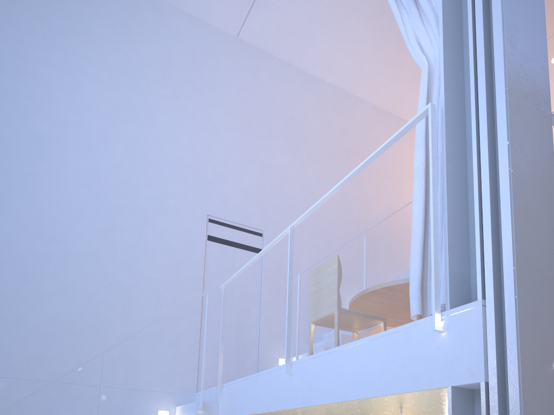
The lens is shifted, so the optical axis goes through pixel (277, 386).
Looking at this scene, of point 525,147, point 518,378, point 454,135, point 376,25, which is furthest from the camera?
point 376,25

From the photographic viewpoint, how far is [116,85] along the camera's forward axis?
2.47 meters

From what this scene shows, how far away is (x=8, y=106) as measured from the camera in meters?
2.20

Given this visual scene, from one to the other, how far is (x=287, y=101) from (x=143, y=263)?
1602mm

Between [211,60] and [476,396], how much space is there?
2.87m

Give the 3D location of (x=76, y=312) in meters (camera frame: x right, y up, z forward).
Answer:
(-1.01, 0.37, 2.23)

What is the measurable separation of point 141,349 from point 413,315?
1.59 meters

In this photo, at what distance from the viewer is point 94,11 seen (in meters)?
2.46

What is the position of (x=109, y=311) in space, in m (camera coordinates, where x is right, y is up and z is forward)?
(-0.87, 0.39, 2.31)

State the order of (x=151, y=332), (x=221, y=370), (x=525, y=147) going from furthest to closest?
1. (x=151, y=332)
2. (x=221, y=370)
3. (x=525, y=147)

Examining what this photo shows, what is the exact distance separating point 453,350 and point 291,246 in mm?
845

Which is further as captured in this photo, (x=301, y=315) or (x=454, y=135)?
(x=301, y=315)

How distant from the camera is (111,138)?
7.94ft

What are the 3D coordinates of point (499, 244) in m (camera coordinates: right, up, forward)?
(0.44, 0.28, 0.88)

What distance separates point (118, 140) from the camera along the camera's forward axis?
2438 millimetres

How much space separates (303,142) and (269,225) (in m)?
0.70

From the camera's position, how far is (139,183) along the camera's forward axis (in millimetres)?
2464

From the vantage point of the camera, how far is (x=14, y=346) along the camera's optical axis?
6.86ft

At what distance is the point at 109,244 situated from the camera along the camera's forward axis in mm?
2351

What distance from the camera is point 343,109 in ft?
10.6

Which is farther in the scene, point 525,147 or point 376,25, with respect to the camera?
point 376,25

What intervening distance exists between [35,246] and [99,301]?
39cm

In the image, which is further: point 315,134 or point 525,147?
point 315,134
